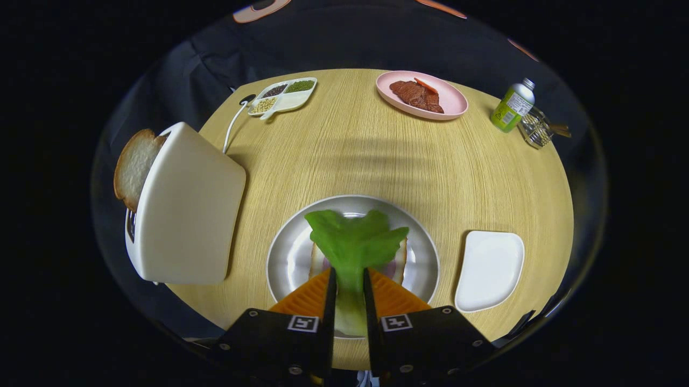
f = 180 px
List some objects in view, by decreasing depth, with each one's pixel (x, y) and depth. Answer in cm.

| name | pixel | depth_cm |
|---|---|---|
| white divided dish | [285, 101] | 32.5 |
| pink oval plate | [454, 102] | 29.9 |
| brown meat piece | [415, 95] | 27.8 |
| round gray plate | [288, 260] | 20.5 |
| bread slice | [394, 270] | 19.2 |

